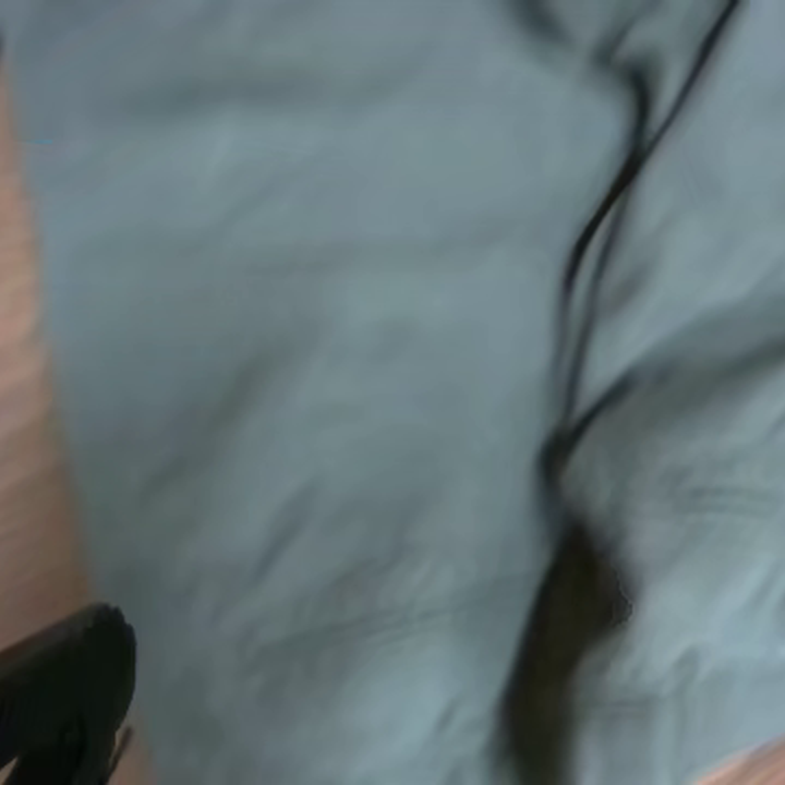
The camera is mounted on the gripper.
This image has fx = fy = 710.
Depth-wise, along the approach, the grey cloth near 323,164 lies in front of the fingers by 22.8cm.
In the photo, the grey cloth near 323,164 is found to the left of the gripper.
